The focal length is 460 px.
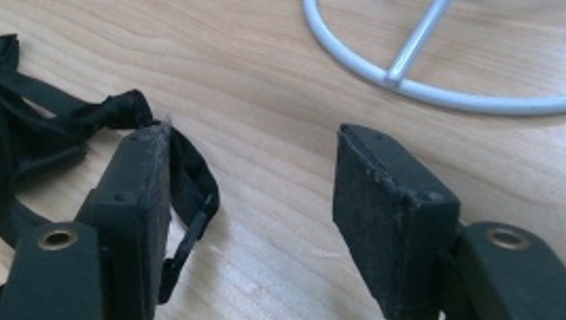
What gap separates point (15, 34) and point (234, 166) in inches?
4.86

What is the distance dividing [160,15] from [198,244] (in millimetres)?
119

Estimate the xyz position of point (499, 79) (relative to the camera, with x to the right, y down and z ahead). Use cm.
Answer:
(7.4, -2.8, 17.1)

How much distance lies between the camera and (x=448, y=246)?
7.7cm

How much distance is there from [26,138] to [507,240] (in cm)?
14.2

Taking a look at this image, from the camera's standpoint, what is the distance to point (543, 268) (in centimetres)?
6.7

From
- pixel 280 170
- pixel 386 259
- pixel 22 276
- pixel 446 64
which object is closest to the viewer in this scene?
pixel 22 276

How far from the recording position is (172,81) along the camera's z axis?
177 millimetres

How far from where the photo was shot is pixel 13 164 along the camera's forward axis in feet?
0.450

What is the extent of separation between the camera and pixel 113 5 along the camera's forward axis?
212 mm

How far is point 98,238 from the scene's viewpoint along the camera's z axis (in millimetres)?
67

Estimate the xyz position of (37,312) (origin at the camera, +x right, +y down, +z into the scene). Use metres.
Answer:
(-0.029, 0.018, 0.051)

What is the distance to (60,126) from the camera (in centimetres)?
15.1

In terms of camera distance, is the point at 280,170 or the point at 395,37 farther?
the point at 395,37

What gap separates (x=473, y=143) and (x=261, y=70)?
0.078m

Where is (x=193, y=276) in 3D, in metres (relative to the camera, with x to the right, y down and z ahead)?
(-0.025, 0.033, 0.129)

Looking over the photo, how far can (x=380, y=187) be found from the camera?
82 mm

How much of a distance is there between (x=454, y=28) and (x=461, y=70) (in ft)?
0.082

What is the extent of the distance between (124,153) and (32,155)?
8.0 centimetres

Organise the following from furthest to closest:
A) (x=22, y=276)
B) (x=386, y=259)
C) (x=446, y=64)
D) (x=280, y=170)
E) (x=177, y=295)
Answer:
(x=446, y=64), (x=280, y=170), (x=177, y=295), (x=386, y=259), (x=22, y=276)

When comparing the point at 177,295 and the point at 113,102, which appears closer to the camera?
the point at 177,295

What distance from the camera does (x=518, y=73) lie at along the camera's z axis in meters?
0.173

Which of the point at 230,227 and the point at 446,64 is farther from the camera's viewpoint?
the point at 446,64
